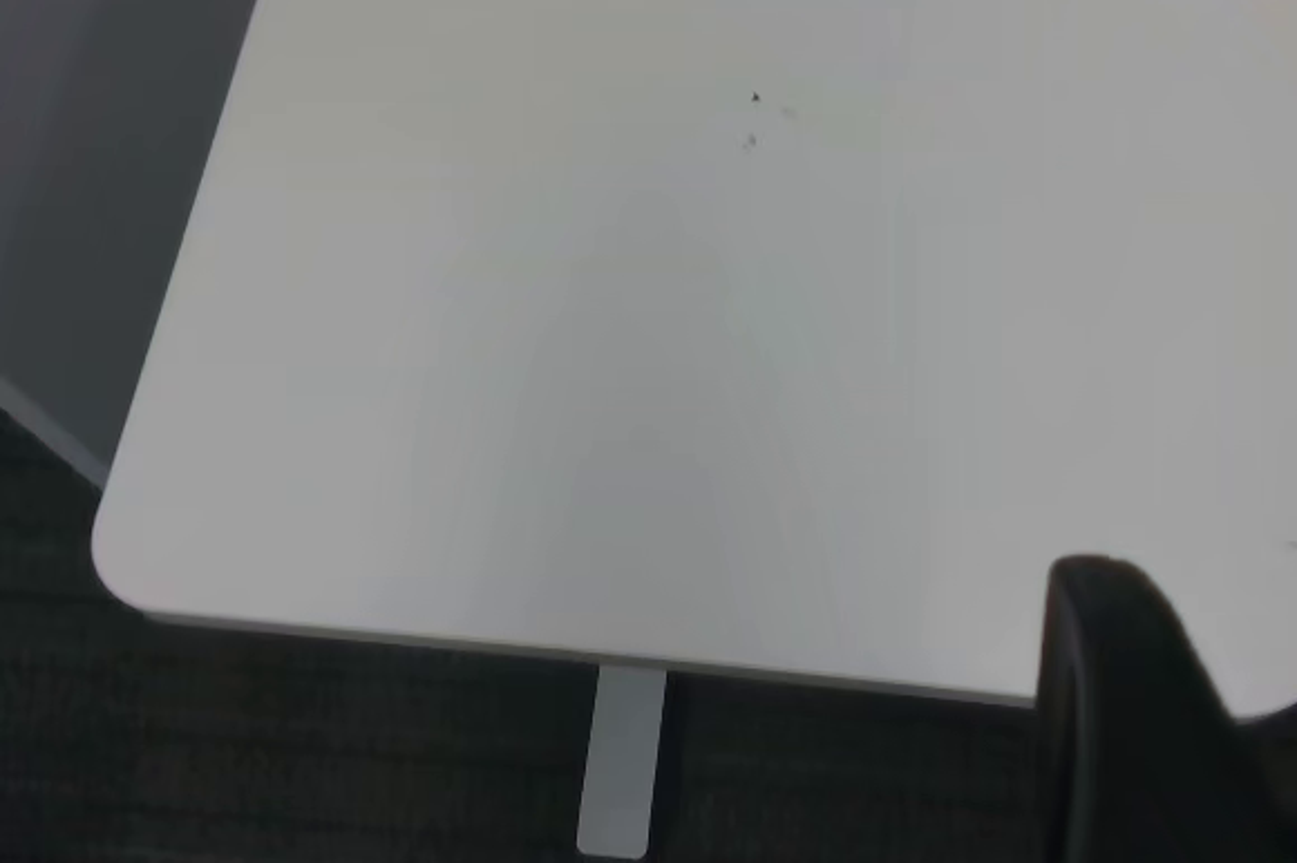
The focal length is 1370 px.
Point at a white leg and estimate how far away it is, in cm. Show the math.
Location: (613, 828)
Edge pixels: (586, 758), (657, 766)
Span in pixels = sqrt((657 - 586)^2 + (766 - 758)^2) = 71 px
Real span ≈ 6.7 cm
Depth = focal length * real span / span in pixels = 1370 * 6.7 / 71 = 129.3 cm
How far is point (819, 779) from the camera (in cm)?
129.5
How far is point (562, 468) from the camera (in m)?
0.499
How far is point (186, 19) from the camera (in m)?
1.056
